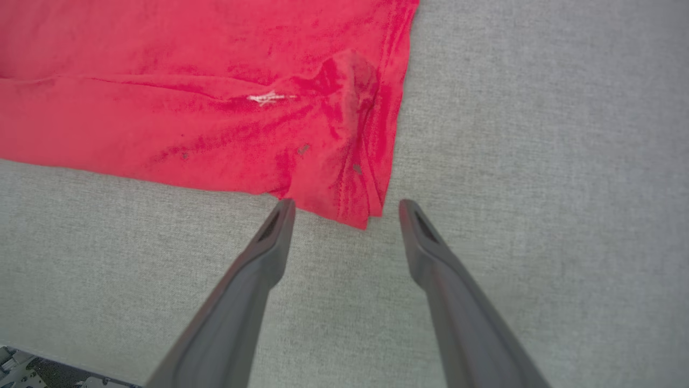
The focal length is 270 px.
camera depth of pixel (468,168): 0.15 m
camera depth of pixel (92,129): 0.16 m
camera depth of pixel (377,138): 0.15 m
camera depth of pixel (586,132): 0.15 m
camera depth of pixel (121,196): 0.16 m
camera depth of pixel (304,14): 0.16 m
